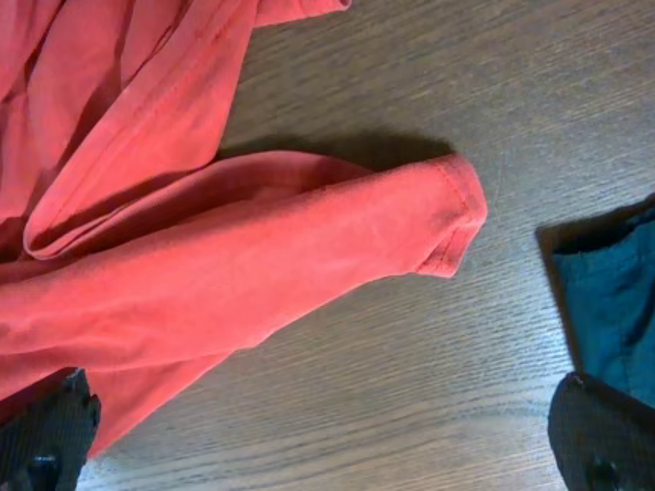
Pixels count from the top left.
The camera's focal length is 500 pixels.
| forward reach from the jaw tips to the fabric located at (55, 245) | 12.6cm |
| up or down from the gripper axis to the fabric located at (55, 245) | Down |
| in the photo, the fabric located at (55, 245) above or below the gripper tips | Above |
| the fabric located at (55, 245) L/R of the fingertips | Left |
